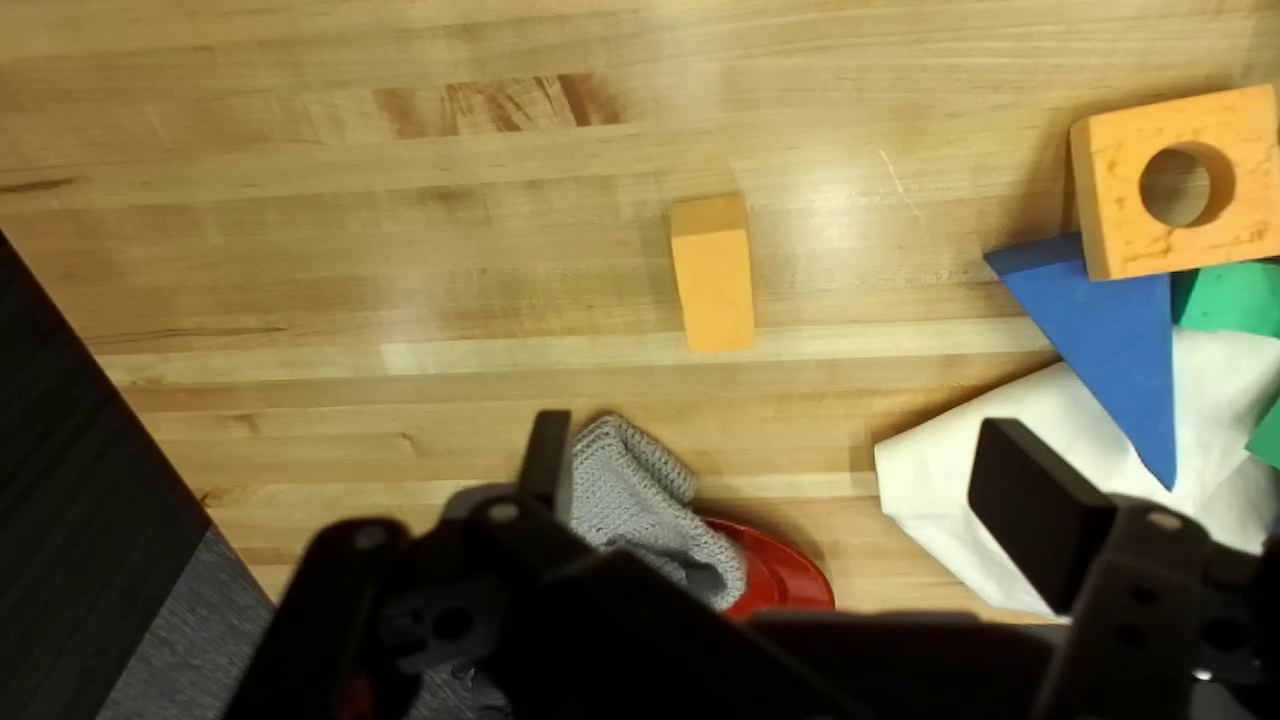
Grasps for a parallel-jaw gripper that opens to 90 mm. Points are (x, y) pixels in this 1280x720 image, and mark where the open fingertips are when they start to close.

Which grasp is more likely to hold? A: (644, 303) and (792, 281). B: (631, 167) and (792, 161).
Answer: A

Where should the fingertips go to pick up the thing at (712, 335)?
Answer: [[660, 270], [767, 259]]

